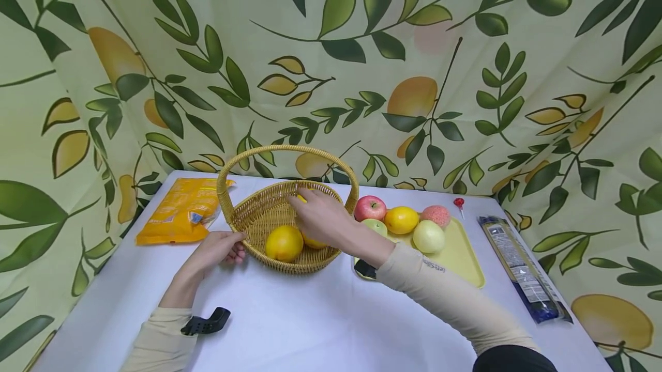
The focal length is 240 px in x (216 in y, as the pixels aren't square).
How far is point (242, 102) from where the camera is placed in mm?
525

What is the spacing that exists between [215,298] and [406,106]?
58.7 cm

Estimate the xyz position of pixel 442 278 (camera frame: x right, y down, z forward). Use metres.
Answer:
(0.150, 0.135, 0.317)

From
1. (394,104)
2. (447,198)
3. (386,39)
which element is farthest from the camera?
(447,198)

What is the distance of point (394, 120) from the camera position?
560mm

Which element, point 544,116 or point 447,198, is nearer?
point 544,116

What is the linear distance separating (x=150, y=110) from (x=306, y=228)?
1.654 ft

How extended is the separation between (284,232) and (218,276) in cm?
16.8

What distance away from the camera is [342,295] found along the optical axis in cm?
49.6

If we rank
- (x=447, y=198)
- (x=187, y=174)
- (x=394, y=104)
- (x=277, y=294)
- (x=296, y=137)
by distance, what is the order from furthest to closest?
1. (x=447, y=198)
2. (x=187, y=174)
3. (x=296, y=137)
4. (x=394, y=104)
5. (x=277, y=294)

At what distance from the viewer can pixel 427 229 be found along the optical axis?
565mm

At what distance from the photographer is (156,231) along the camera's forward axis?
51.0 centimetres

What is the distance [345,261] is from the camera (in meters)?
0.543

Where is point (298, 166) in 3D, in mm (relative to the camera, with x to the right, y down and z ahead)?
(-89, -63, 684)

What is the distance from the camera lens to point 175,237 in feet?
1.664

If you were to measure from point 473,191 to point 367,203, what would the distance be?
39.0 centimetres

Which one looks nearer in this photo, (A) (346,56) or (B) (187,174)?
(A) (346,56)

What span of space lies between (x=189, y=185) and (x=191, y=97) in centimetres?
23.3

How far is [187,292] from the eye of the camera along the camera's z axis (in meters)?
0.375

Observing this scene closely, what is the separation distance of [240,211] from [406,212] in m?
0.395

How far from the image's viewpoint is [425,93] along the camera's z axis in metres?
0.496

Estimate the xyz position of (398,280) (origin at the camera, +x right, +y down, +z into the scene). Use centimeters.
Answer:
(9.4, 14.3, 32.6)
